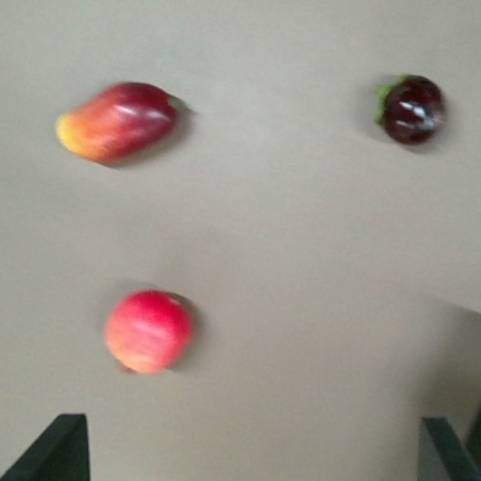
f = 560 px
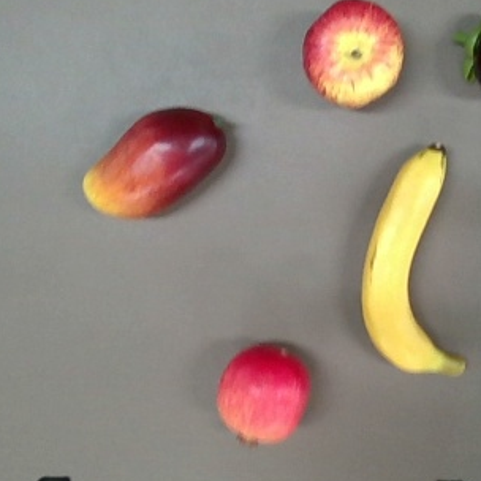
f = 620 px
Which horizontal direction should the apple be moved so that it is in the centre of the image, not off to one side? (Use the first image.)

Right.

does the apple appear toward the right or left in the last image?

Right.

